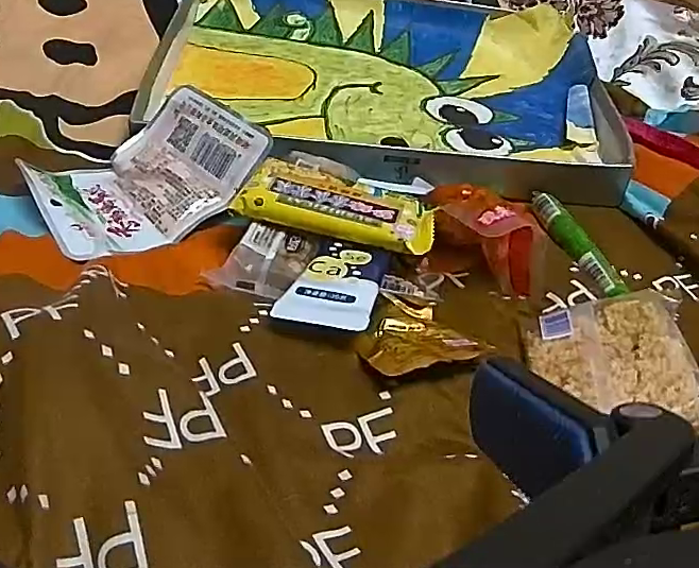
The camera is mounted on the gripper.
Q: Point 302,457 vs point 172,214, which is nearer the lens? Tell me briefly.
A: Comparing point 302,457 with point 172,214, the nearer to the camera is point 302,457.
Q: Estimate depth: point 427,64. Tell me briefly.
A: From the viewpoint of this photo, point 427,64 is 67.2 cm away.
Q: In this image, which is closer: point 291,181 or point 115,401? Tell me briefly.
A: Between point 291,181 and point 115,401, the one that comes first in depth is point 115,401.
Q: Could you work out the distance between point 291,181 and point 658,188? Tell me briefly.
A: The actual distance between point 291,181 and point 658,188 is close to 26.9 cm.
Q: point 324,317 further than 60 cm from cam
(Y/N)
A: N
